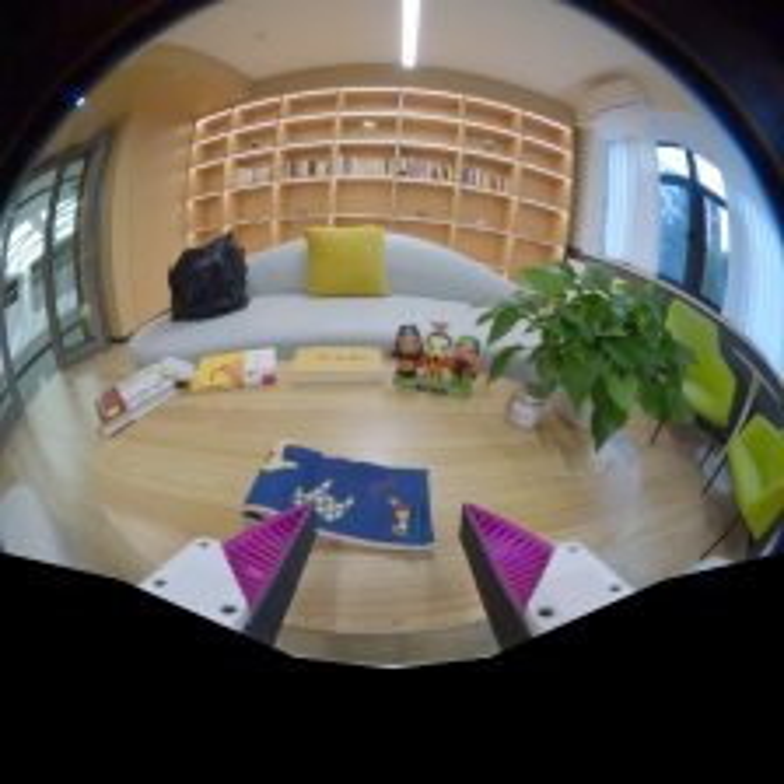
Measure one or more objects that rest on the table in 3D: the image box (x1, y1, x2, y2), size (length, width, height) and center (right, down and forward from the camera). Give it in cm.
1. blue folded cloth: [242, 444, 434, 550], [23.5, 12.3, 3.7], [-6.3, 13.6, 38.6] cm

